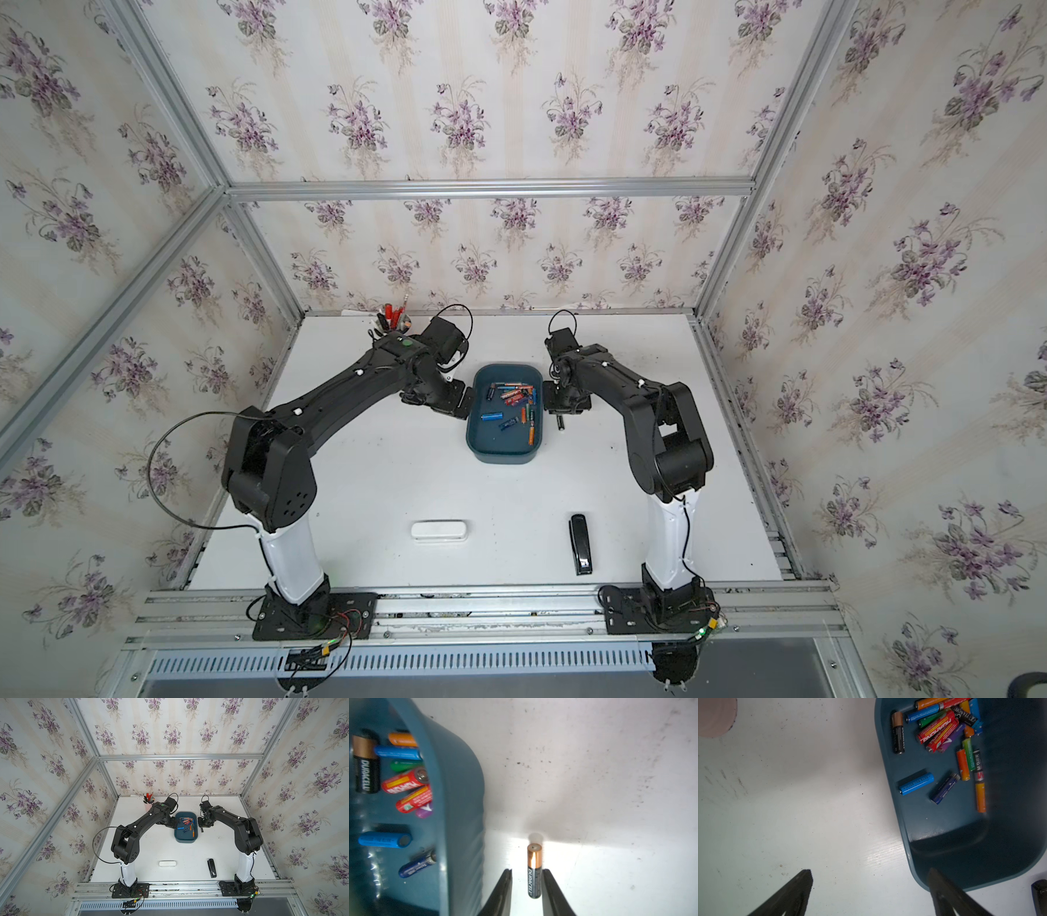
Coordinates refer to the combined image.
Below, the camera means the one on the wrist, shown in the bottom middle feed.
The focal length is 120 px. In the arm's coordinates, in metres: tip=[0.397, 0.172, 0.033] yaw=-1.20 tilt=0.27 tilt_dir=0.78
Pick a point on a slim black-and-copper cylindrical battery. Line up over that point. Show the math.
Slim black-and-copper cylindrical battery: at (535, 871)
Going straight down, the gripper lands at: (526, 863)
Offset right in the image: about 0.008 m
Offset up in the image: about -0.006 m
Image right, in the arm's axes = (cos(yaw), sin(yaw)) = (cos(-1.20), sin(-1.20)) = (0.362, -0.932)
Image up, in the arm's axes = (-sin(yaw), cos(yaw)) = (0.932, 0.362)
Move = offset right * image right + offset up * image up = 0.008 * (0.362, -0.932) + (-0.006) * (0.932, 0.362) = (-0.003, -0.010) m
Goal = tip + move = (0.397, 0.172) + (-0.003, -0.010) = (0.394, 0.162) m
Length of the move = sqrt((-0.003)^2 + (-0.010)^2) = 0.010 m
Lined up already (within 0.02 m)? 0.010 < 0.02, so yes
